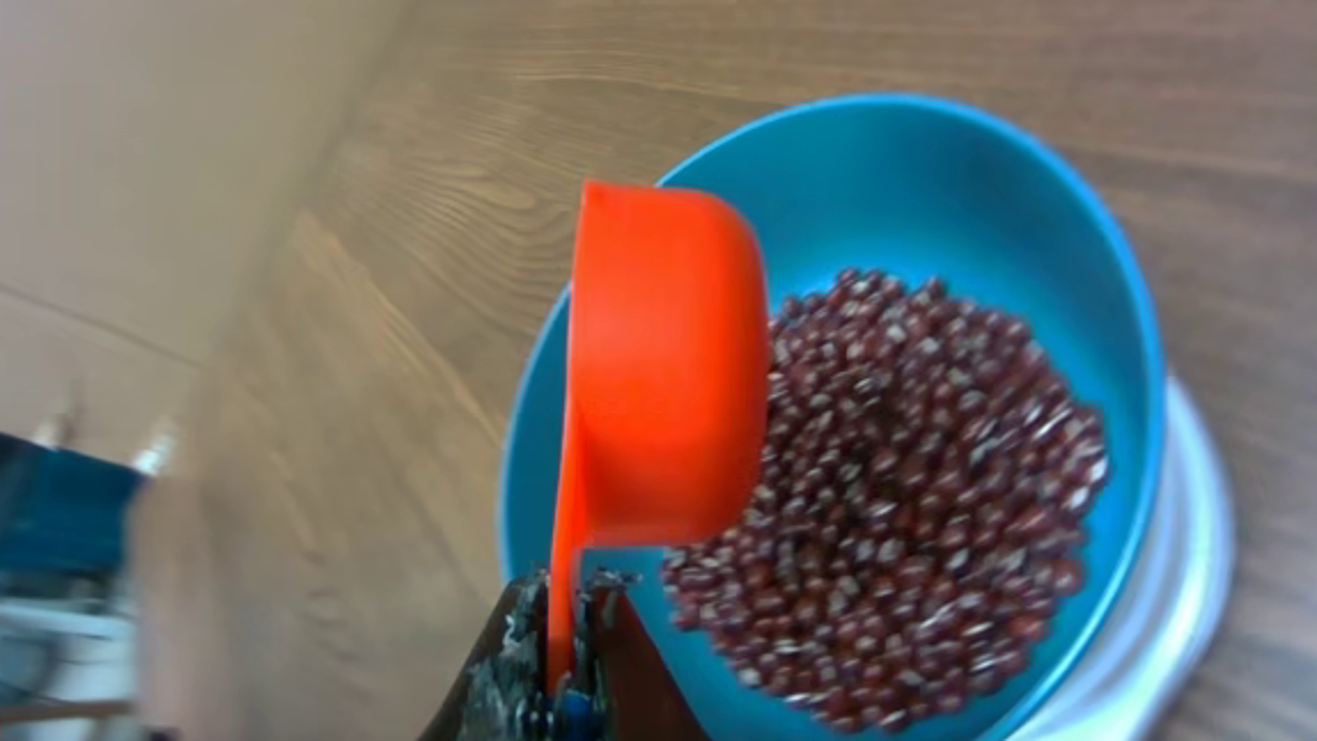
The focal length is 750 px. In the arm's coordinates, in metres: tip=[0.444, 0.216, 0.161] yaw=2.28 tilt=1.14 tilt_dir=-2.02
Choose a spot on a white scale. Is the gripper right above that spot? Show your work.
White scale: at (1090, 723)
Going straight down, the gripper lands at: (926, 703)
Error right in the picture ≈ 0.027 m
Error up in the picture ≈ -0.004 m
Picture right, in the arm's axes = (cos(yaw), sin(yaw)) = (cos(2.28), sin(2.28)) = (-0.651, 0.759)
Picture up, in the arm's axes = (-sin(yaw), cos(yaw)) = (-0.759, -0.651)
Move = error right * picture right + error up * picture up = 0.027 * (-0.651, 0.759) + (-0.004) * (-0.759, -0.651) = (-0.015, 0.023) m
New position = tip + move = (0.444, 0.216) + (-0.015, 0.023) = (0.429, 0.239) m
Distance to move = sqrt((-0.015)^2 + 0.023^2) = 0.027 m
Lined up (within 0.02 m)? 0.027 >= 0.02, so no
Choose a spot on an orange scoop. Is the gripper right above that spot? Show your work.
Orange scoop: at (668, 310)
Going straight down, the gripper lands at: (926, 703)
Error right in the picture ≈ 0.018 m (measured parallel to the ground, though from here the point appears left of the landing spot)
Error up in the picture ≈ 0.038 m
Picture right, in the arm's axes = (cos(yaw), sin(yaw)) = (cos(2.28), sin(2.28)) = (-0.651, 0.759)
Picture up, in the arm's axes = (-sin(yaw), cos(yaw)) = (-0.759, -0.651)
Move = error right * picture right + error up * picture up = 0.018 * (-0.651, 0.759) + 0.038 * (-0.759, -0.651) = (-0.041, -0.011) m
New position = tip + move = (0.444, 0.216) + (-0.041, -0.011) = (0.403, 0.205) m
Distance to move = sqrt((-0.041)^2 + (-0.011)^2) = 0.042 m
Lined up (within 0.02 m)? 0.042 >= 0.02, so no
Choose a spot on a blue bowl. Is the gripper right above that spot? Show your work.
Blue bowl: at (898, 184)
Going straight down, the gripper lands at: (926, 703)
Error right in the picture ≈ 0.031 m (measured parallel to the ground, though from here the point appears left of the landing spot)
Error up in the picture ≈ 0.122 m
Picture right, in the arm's axes = (cos(yaw), sin(yaw)) = (cos(2.28), sin(2.28)) = (-0.651, 0.759)
Picture up, in the arm's axes = (-sin(yaw), cos(yaw)) = (-0.759, -0.651)
Move = error right * picture right + error up * picture up = 0.031 * (-0.651, 0.759) + 0.122 * (-0.759, -0.651) = (-0.113, -0.056) m
New position = tip + move = (0.444, 0.216) + (-0.113, -0.056) = (0.331, 0.160) m
Distance to move = sqrt((-0.113)^2 + (-0.056)^2) = 0.126 m
Lined up (within 0.02 m)? 0.126 >= 0.02, so no
